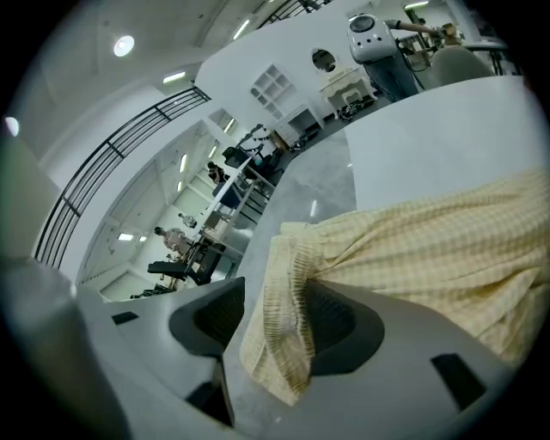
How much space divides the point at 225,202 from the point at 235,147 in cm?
180.9

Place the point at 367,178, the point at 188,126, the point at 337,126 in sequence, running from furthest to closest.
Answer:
the point at 188,126
the point at 337,126
the point at 367,178

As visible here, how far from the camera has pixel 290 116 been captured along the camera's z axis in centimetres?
256.7

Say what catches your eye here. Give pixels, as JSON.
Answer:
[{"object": "ribbed waistband", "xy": [288, 296]}]

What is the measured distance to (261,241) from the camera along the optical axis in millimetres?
265

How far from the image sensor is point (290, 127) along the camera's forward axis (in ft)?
9.12

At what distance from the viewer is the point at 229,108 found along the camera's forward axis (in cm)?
314.2

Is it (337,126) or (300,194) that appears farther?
(337,126)

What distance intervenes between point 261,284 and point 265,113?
4052mm

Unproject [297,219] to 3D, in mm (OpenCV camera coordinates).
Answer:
(40, 5, 223)

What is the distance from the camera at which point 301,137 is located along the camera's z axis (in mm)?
2821

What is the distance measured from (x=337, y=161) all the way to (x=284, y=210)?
0.15 metres

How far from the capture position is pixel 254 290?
195mm

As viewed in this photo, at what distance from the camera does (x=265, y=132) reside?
126.63 inches

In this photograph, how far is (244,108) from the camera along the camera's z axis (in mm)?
3012

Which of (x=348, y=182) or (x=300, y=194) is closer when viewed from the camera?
(x=348, y=182)

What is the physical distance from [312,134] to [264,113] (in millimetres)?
1545

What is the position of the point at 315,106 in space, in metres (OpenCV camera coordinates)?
(0.986, -2.660, 2.506)
